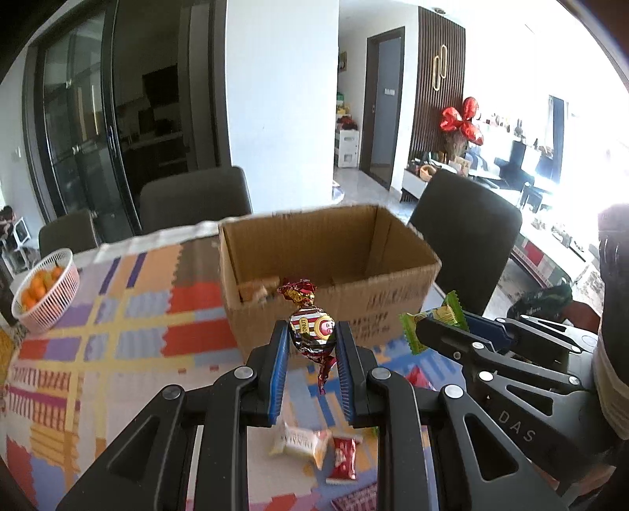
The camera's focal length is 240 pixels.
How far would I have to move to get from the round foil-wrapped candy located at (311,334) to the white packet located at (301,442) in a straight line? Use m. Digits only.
0.18
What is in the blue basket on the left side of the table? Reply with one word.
White
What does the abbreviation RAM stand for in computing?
Random access memory
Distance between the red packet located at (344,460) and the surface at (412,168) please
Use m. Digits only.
2.50
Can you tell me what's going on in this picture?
A black gripper holds a shiny wrapped candy above a table with a colourful patchwork cloth, an open cardboard box, a basket of orange fruit and other wrapped snacks.
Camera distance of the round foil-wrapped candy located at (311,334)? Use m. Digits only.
0.11
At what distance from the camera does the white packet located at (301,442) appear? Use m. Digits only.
0.20
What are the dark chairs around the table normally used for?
They are for people to sit on.
